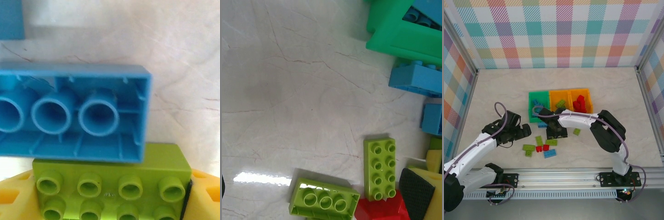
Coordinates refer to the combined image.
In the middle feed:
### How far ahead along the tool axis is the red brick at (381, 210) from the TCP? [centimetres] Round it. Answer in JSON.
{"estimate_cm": 5}

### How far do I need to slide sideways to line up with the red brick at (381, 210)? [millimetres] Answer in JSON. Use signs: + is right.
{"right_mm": 69}

